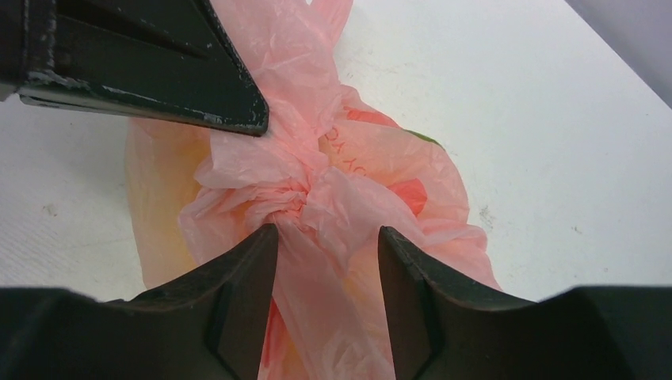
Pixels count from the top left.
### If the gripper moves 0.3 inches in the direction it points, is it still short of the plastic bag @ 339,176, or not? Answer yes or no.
Yes.

